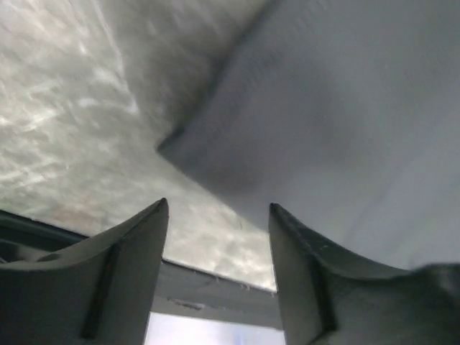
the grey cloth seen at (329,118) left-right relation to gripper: Right
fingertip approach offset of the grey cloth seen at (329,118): 0.029 m
